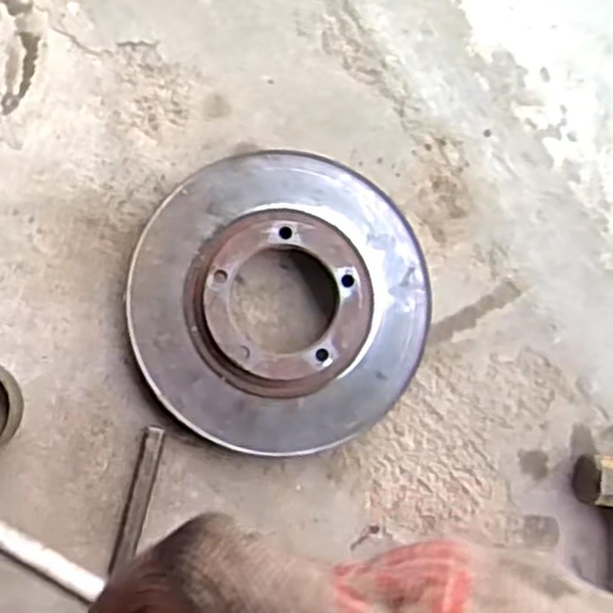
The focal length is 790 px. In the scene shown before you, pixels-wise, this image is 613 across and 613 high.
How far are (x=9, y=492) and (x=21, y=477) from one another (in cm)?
1.5

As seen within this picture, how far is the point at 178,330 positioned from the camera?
63.0 centimetres

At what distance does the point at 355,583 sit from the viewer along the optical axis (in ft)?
0.51

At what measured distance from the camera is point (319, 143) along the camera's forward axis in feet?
2.24

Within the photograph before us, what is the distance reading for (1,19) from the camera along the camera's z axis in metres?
0.65

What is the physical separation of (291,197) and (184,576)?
532mm

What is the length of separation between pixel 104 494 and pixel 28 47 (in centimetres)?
37.9

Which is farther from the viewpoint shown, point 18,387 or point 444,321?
point 444,321

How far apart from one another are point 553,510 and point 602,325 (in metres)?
0.17

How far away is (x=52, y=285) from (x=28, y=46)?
0.672 feet

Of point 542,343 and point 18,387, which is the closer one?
point 18,387

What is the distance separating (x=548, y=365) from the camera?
70.2cm

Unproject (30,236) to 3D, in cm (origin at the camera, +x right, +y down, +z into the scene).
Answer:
(-22.9, -5.8, 64.4)

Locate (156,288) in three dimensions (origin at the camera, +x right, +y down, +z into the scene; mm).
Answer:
(-121, -14, 629)

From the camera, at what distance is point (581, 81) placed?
0.75 meters

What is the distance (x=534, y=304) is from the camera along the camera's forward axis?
2.310 feet

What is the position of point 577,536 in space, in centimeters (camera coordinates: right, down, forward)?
(23.0, 19.5, 67.6)

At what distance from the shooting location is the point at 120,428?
0.64 metres

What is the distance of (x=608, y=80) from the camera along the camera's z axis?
76.1 centimetres

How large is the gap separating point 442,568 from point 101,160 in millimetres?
568
